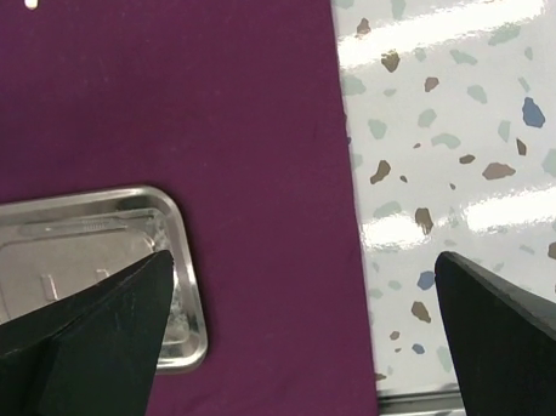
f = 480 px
### Camera distance of pixel (123, 157)? Roughly is fine.
Approx. 16 inches

### Estimate the camera's range to pixel (166, 64). Roughly is fine.
Approx. 15 inches

### How far back from the lens is pixel (1, 337)? Roughly is fine.
Approx. 3 inches

### i need the depth for pixel (308, 380)
Roughly is fine.
Approx. 15 inches

### Find the distance between pixel (117, 191) and the camera. Roughly is fine.
Approx. 16 inches

### depth of pixel (187, 221)
Roughly is fine.
Approx. 15 inches

